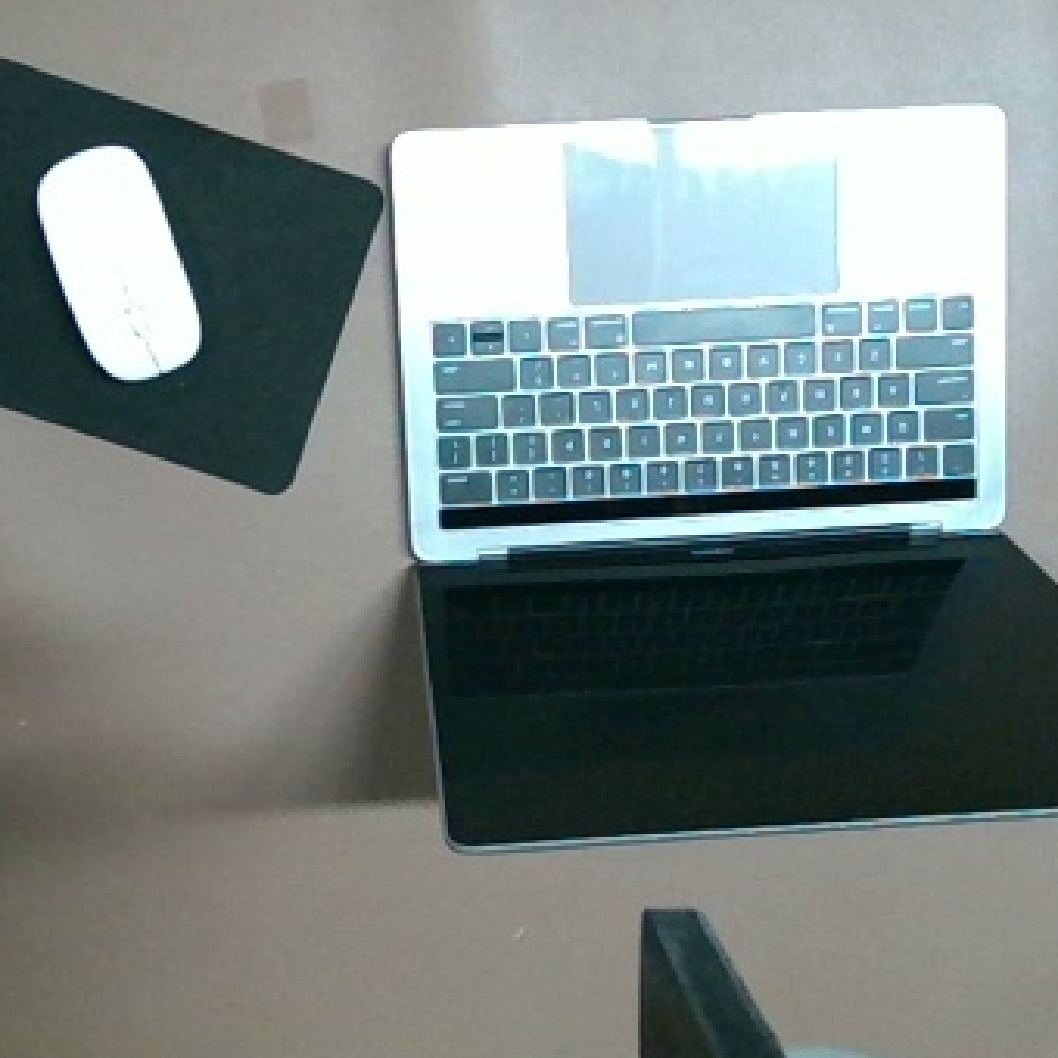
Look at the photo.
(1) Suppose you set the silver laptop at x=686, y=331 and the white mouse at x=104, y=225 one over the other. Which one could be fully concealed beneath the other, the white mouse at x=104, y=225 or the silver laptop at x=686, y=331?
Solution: The white mouse.
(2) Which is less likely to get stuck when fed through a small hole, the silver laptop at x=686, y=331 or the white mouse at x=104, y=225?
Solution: The white mouse.
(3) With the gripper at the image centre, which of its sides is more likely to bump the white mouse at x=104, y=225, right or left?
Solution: Left.
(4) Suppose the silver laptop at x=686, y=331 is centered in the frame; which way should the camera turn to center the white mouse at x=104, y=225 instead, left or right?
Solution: Left.
